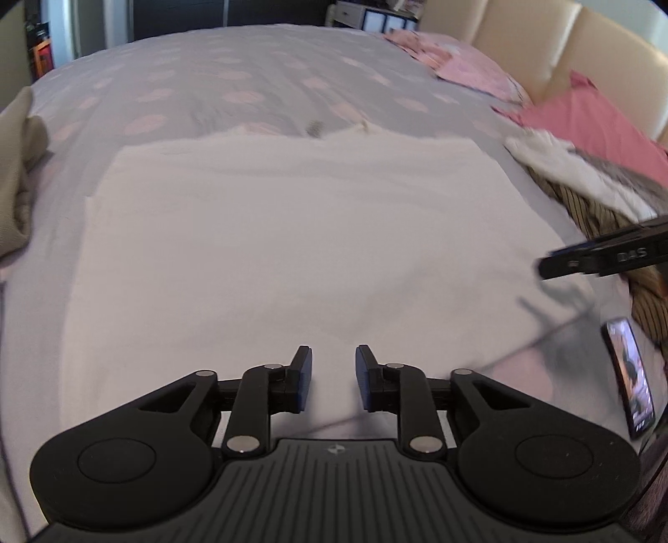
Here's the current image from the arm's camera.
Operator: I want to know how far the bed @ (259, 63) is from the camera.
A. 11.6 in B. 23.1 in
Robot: B
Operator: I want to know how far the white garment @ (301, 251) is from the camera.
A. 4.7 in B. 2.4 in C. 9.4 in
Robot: C
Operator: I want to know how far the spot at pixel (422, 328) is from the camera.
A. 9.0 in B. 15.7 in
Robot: A
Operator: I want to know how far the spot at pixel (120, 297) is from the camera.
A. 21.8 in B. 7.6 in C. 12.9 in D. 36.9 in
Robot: B
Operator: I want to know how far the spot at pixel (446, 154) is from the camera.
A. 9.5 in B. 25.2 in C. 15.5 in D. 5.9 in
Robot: C
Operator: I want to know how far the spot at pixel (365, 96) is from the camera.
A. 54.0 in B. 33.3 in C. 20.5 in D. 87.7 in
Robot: C
